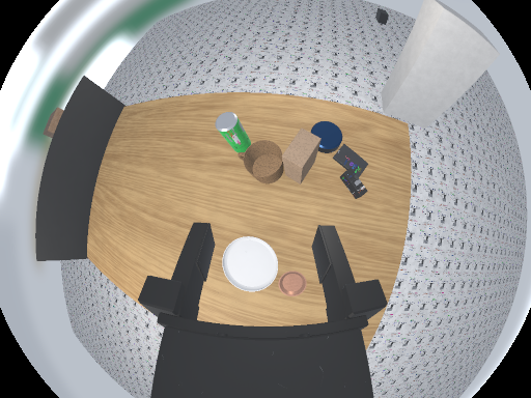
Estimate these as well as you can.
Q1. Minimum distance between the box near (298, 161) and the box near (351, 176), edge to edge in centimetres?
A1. about 8cm

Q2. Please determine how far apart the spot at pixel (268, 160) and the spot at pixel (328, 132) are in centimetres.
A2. about 18cm

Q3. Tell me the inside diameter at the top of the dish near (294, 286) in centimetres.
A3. about 6cm

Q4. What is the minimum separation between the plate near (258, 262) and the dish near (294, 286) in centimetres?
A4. about 1cm

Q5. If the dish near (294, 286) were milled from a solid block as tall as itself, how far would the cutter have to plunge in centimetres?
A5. about 1cm

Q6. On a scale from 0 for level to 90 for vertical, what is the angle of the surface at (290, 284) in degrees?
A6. about 1 deg

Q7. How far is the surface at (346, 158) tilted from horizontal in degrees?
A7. about 1 deg

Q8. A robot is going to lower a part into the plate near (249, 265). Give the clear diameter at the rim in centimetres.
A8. about 14cm

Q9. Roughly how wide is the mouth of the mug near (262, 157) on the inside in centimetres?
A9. about 9cm

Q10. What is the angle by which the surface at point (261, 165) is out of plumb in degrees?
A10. about 90 deg

